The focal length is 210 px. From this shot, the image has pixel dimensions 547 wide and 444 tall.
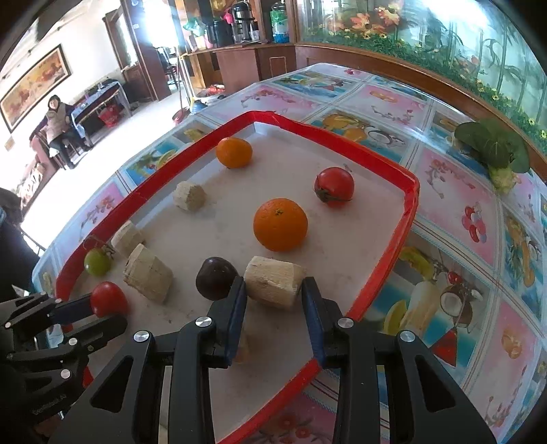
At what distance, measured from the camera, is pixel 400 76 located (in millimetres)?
697

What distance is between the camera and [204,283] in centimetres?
12.0

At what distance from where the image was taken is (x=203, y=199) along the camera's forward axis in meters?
0.177

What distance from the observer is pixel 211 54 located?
1.371 metres

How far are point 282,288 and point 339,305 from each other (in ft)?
0.144

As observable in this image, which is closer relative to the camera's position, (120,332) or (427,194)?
(120,332)

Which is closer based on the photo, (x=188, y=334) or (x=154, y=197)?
(x=188, y=334)

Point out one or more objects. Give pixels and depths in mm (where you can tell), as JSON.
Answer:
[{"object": "orange", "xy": [280, 224], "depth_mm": 128}, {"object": "small tomato", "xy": [333, 187], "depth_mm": 144}, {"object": "bigger pale chunk", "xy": [147, 278], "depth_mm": 116}, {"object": "dark plum", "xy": [215, 278], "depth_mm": 119}, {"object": "leafy green vegetable", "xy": [492, 147]}]

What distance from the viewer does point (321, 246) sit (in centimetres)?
14.6

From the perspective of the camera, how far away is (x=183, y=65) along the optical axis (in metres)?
1.361

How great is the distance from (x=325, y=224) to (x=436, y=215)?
0.112 meters

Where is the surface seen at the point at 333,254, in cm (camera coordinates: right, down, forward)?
(4.3, 1.9, 14.2)

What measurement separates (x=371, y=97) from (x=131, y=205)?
1.278 feet

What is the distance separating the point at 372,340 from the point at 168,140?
30.4 cm

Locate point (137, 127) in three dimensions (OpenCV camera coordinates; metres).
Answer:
(-1.795, -1.348, 2.153)

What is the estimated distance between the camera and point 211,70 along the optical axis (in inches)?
60.80

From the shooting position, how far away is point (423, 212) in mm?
155

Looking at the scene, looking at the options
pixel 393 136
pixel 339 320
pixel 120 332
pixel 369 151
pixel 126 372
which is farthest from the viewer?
pixel 393 136
